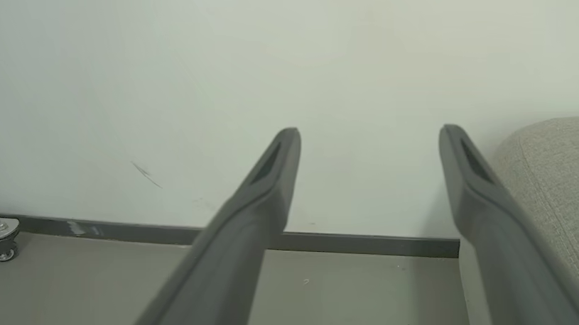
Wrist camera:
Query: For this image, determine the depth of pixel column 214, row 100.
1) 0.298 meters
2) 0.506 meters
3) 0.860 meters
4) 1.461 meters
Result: 2)
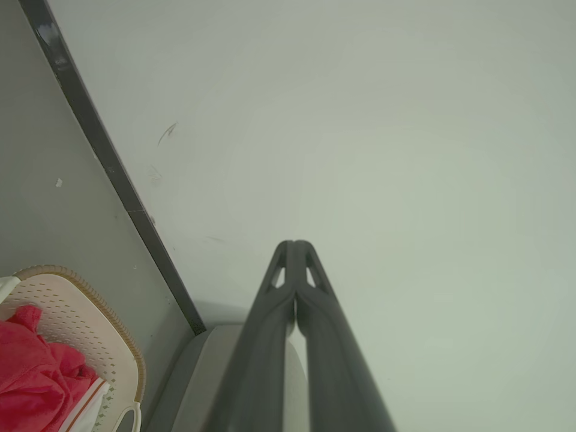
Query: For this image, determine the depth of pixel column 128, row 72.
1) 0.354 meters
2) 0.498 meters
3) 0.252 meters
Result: 2)
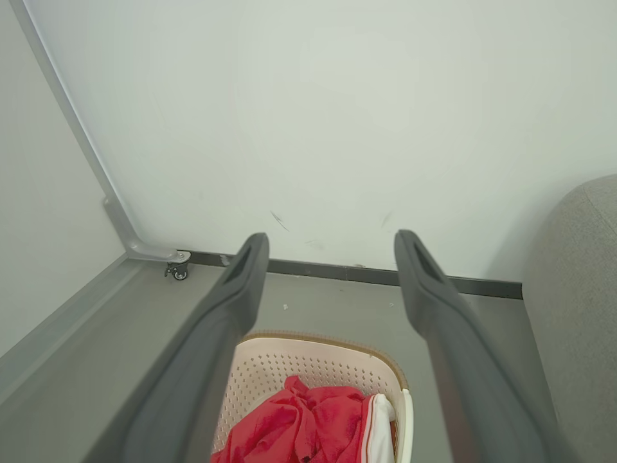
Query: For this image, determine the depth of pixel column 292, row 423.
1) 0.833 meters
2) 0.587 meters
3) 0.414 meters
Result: 3)
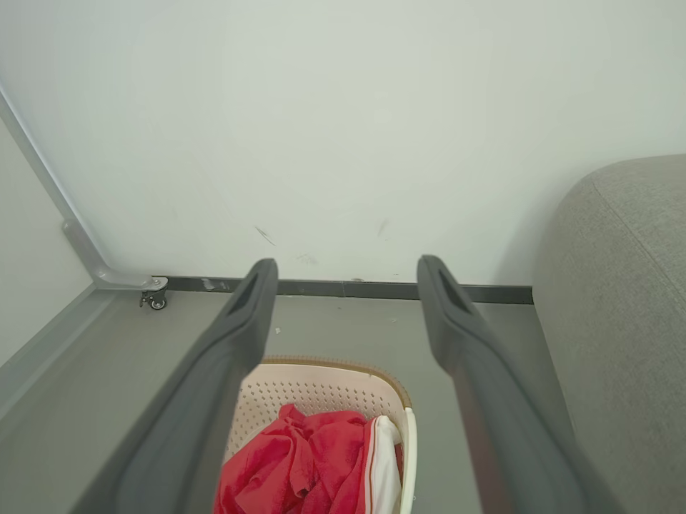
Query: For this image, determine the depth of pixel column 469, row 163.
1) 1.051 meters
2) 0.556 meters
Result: 2)
